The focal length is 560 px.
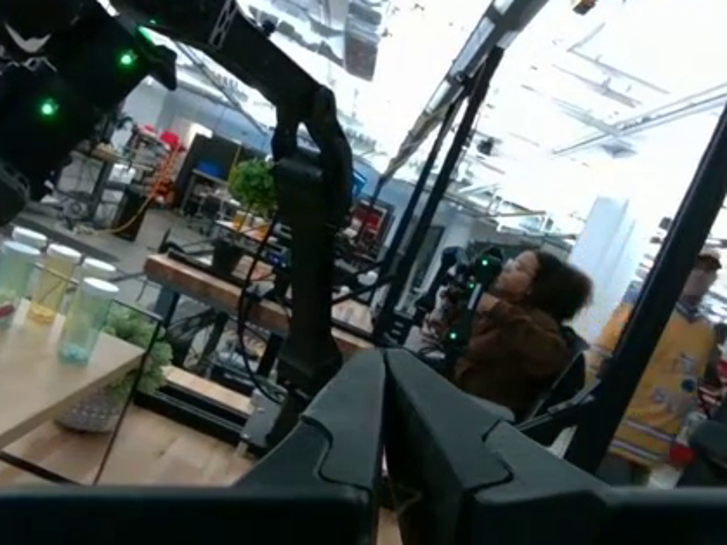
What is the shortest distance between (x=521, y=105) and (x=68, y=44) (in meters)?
4.759

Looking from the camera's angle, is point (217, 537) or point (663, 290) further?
point (663, 290)

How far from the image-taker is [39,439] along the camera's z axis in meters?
0.547

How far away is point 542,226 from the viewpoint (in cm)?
486.0

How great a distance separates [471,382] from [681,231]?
118.0 cm

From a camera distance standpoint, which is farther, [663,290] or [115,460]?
[663,290]

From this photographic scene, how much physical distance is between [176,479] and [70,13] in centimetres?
45.4

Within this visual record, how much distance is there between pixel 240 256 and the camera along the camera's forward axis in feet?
6.553

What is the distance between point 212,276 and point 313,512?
1811 millimetres

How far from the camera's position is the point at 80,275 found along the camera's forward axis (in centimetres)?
45.3

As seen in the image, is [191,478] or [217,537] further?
[191,478]

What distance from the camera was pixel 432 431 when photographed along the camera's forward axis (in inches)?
2.82

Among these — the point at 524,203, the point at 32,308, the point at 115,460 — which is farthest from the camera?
the point at 524,203

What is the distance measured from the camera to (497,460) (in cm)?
6.3

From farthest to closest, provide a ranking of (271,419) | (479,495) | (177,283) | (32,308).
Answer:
(177,283), (271,419), (32,308), (479,495)

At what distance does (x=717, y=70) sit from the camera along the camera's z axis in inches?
131.89

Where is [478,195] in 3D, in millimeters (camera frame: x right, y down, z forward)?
(969, -658, 4845)

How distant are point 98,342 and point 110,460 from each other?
6.91 inches

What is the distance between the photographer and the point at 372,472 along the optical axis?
0.060 meters

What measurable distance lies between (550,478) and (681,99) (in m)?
4.353

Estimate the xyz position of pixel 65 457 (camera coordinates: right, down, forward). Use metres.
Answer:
(-0.295, 0.182, 0.537)

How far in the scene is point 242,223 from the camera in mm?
2124

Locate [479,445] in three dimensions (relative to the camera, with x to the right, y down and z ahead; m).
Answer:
(0.014, 0.021, 0.067)
